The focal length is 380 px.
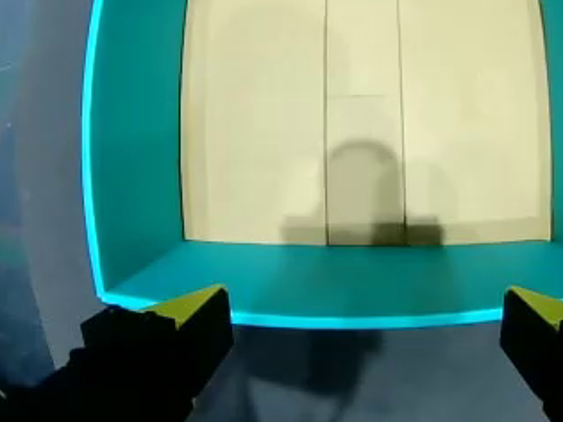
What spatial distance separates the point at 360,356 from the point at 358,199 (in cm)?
16.2

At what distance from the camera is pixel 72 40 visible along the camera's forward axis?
0.386m

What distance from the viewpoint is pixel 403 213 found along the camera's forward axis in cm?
31.9

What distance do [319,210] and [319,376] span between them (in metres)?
0.179

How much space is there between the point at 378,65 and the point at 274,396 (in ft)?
1.173

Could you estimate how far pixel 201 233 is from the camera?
0.368 m

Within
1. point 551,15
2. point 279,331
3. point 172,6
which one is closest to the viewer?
point 551,15

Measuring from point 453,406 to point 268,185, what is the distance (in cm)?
30.6

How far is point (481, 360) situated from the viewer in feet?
1.086

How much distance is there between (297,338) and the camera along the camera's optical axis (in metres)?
0.370

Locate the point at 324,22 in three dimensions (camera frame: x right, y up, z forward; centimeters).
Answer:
(3.2, 16.8, 31.0)

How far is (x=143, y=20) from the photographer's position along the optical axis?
276mm

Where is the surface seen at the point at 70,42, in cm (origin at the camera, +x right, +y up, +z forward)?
(-27.9, 18.9, 38.7)

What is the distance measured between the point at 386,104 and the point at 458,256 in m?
0.144

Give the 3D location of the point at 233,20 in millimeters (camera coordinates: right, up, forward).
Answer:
(-55, 177, 329)

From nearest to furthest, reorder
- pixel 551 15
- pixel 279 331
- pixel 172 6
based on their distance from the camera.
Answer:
pixel 551 15 < pixel 172 6 < pixel 279 331

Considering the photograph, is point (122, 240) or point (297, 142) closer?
point (122, 240)

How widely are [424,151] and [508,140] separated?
0.080 m

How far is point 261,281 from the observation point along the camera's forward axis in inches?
10.53

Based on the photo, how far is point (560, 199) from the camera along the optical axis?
0.890 ft

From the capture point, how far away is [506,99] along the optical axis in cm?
28.3

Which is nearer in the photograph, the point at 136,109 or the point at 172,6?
the point at 136,109

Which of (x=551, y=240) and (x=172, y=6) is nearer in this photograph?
(x=551, y=240)
